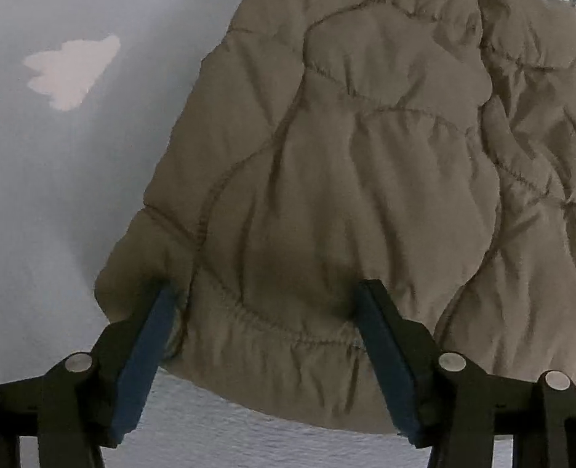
1. At what distance from the camera does the spot at pixel (x=35, y=86) appear? Reply in plain English.
It's about 20.9 centimeters away.
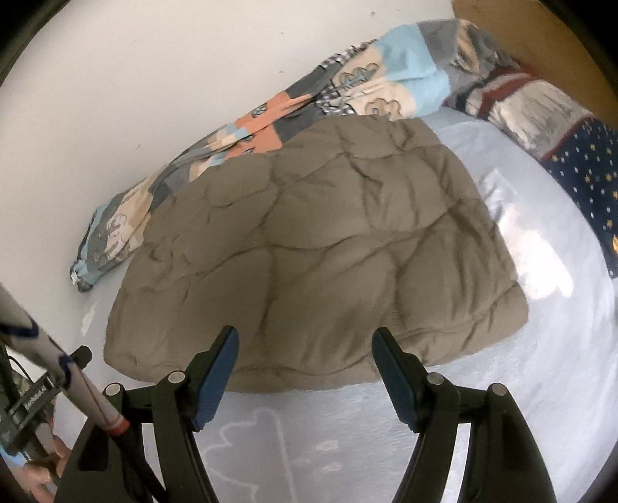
2. At what distance from the camera does the spot at pixel (x=214, y=426) appear? Reply in plain English.
It's about 20.8 centimeters away.
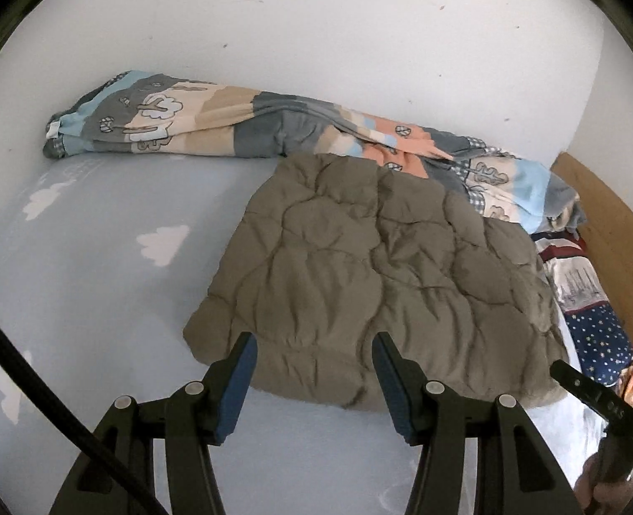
3. At what distance from the camera does the spot at pixel (x=151, y=308) appear? Reply in plain English.
It's about 23.6 centimeters away.
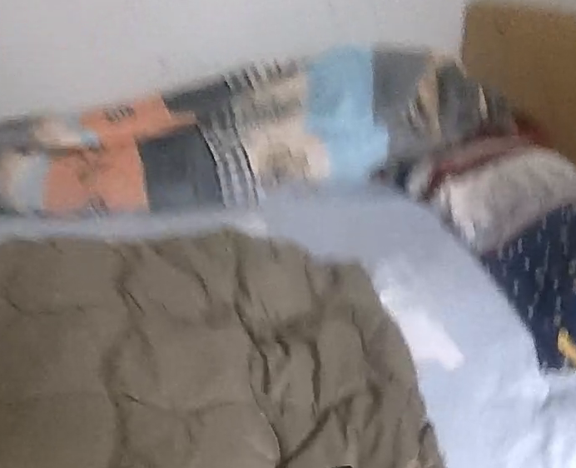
4. At what distance from the camera does the spot at pixel (x=476, y=35) appear? Reply in plain English.
It's about 127.6 centimeters away.
